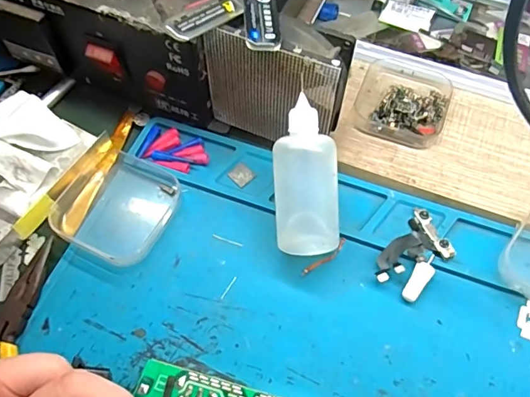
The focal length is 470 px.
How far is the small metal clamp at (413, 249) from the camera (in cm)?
27.6
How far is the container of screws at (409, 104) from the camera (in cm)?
33.6
